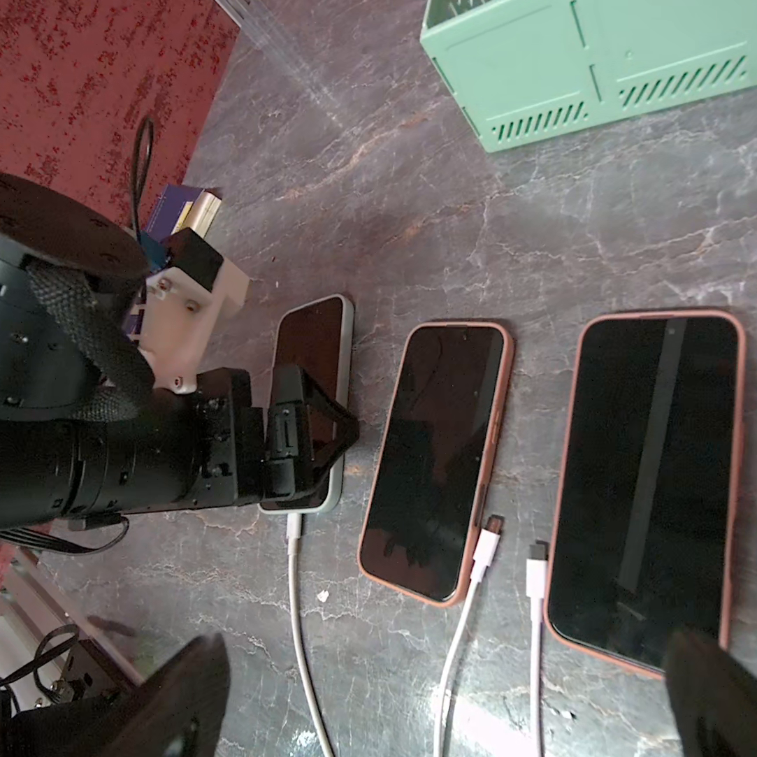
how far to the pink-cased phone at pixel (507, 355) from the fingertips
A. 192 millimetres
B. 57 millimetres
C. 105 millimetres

A. 192 millimetres

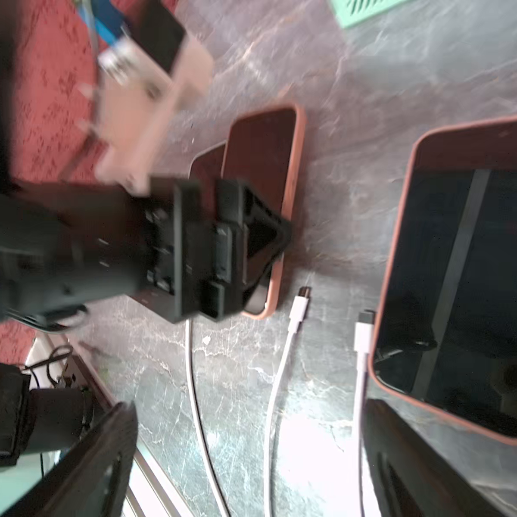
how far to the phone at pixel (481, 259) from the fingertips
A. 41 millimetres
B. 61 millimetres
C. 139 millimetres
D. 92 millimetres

C. 139 millimetres

